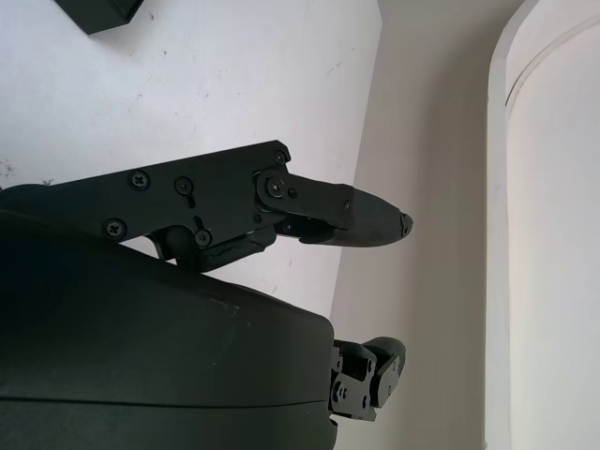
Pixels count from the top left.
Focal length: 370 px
How far away does point <430, 85> sit from the point where this was shot in millimeters? A rough figure will do.

940 millimeters

Is point <103, 45> more in the foreground than point <353, 324>?

yes

What distance is there between point <430, 85> and point <103, 45> in millimeters? A rough figure will do.

855 millimeters

quick check: point <112, 168> or point <421, 320> closer to cam?

point <112, 168>

